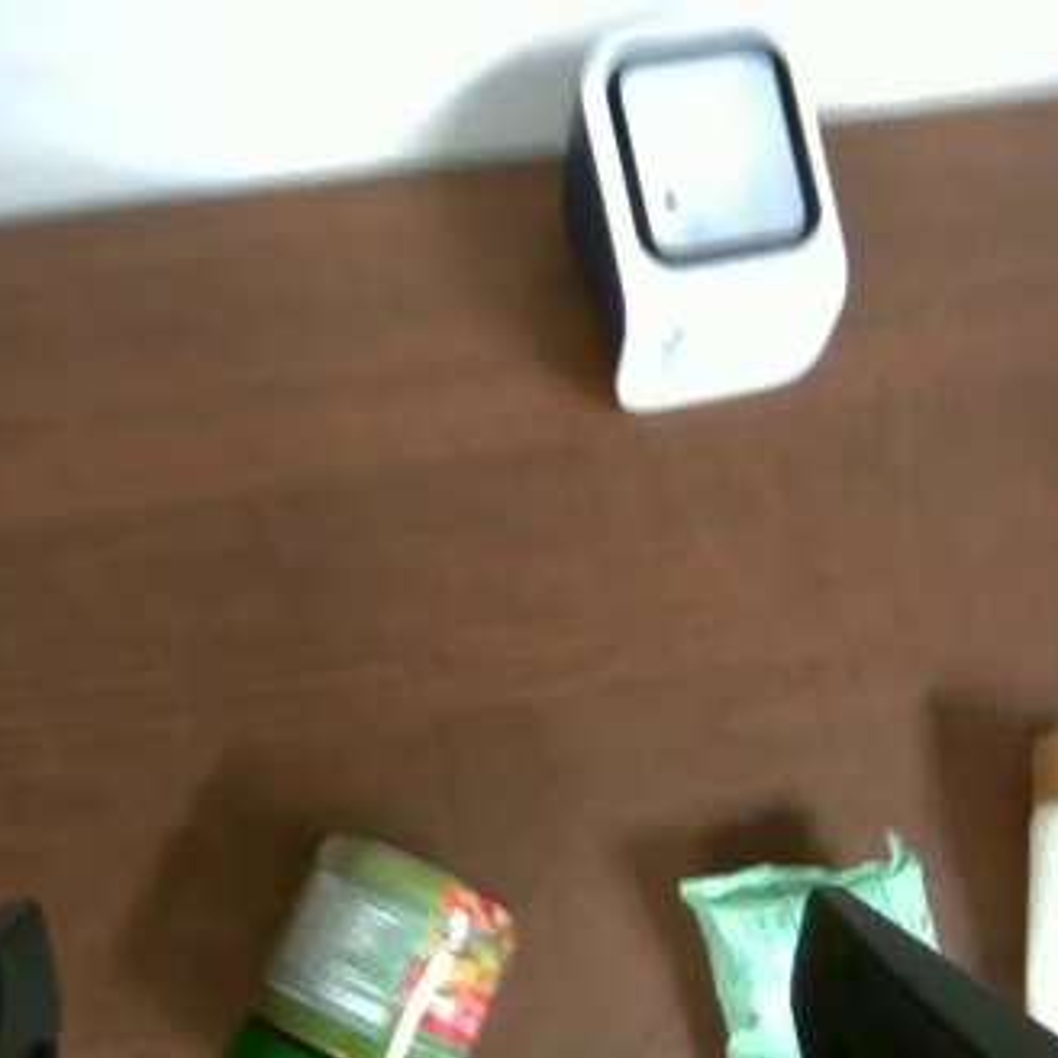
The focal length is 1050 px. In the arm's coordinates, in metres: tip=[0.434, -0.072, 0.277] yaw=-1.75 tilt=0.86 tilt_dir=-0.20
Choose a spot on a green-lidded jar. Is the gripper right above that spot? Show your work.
Green-lidded jar: at (353, 1043)
Where the gripper would land: (401, 1000)
Offset right in the image ≈ -0.013 m
Offset up in the image ≈ -0.012 m
Image right, in the arm's axes = (cos(yaw), sin(yaw)) = (cos(-1.75), sin(-1.75)) = (-0.178, -0.984)
Image up, in the arm's axes = (-sin(yaw), cos(yaw)) = (0.984, -0.178)
Move = offset right × image right + offset up × image up = -0.013 × (-0.178, -0.984) + (-0.012) × (0.984, -0.178) = (-0.009, 0.015) m
Target = tip + move = (0.434, -0.072) + (-0.009, 0.015) = (0.425, -0.057) m
Distance to move = √((-0.009)² + 0.015²) = 0.017 m
Lined up (within 0.02 m)? 0.017 < 0.02, so yes
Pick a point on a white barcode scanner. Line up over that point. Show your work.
White barcode scanner: at (704, 227)
Where the gripper would land: (401, 1000)
Offset right in the image ≈ 0.107 m
Offset up in the image ≈ 0.268 m
Image right, in the arm's axes = (cos(yaw), sin(yaw)) = (cos(-1.75), sin(-1.75)) = (-0.178, -0.984)
Image up, in the arm's axes = (-sin(yaw), cos(yaw)) = (0.984, -0.178)
Move = offset right × image right + offset up × image up = 0.107 × (-0.178, -0.984) + 0.268 × (0.984, -0.178) = (0.245, -0.153) m
Target = tip + move = (0.434, -0.072) + (0.245, -0.153) = (0.679, -0.225) m
Distance to move = √(0.245² + (-0.153)²) = 0.289 m
Lined up to begin with (within 0.02 m)? 0.289 ≥ 0.02, so no
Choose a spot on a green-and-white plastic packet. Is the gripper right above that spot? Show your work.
Green-and-white plastic packet: at (746, 901)
Where the gripper would land: (401, 1000)
Offset right in the image ≈ 0.112 m
Offset up in the image ≈ 0.032 m
Image right, in the arm's axes = (cos(yaw), sin(yaw)) = (cos(-1.75), sin(-1.75)) = (-0.178, -0.984)
Image up, in the arm's axes = (-sin(yaw), cos(yaw)) = (0.984, -0.178)
Move = offset right × image right + offset up × image up = 0.112 × (-0.178, -0.984) + 0.032 × (0.984, -0.178) = (0.012, -0.116) m
Target = tip + move = (0.434, -0.072) + (0.012, -0.116) = (0.446, -0.188) m
Distance to move = √(0.012² + (-0.116)²) = 0.117 m
Lined up (within 0.02 m)? 0.117 ≥ 0.02, so no
